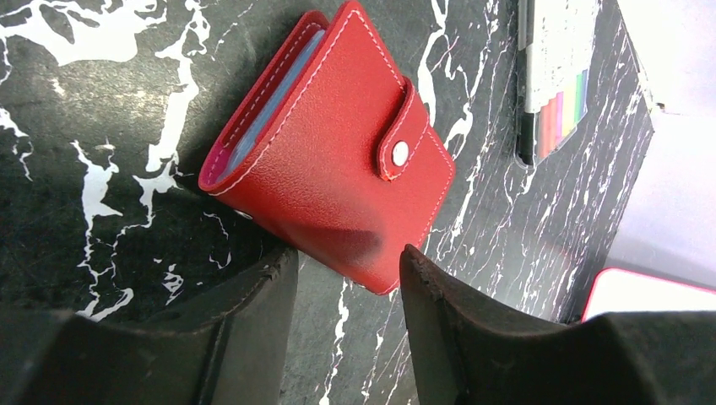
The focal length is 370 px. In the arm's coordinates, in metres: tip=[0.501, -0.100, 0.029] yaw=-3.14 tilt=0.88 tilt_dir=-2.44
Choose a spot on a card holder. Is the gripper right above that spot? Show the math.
Card holder: at (329, 151)
Going straight down, the gripper lands at: (345, 249)
Offset right in the picture ≈ -0.013 m
Offset up in the picture ≈ 0.043 m
Picture right, in the arm's axes = (cos(yaw), sin(yaw)) = (cos(-3.14), sin(-3.14)) = (-1.000, -0.002)
Picture up, in the arm's axes = (-sin(yaw), cos(yaw)) = (0.002, -1.000)
Move = offset right · picture right + offset up · picture up = -0.013 · (-1.000, -0.002) + 0.043 · (0.002, -1.000) = (0.013, -0.043) m
Goal = tip + move = (0.501, -0.100) + (0.013, -0.043) = (0.514, -0.143) m
Distance to move = √(0.013² + (-0.043)²) = 0.045 m
Lined up (within 0.02 m)? 0.045 ≥ 0.02, so no
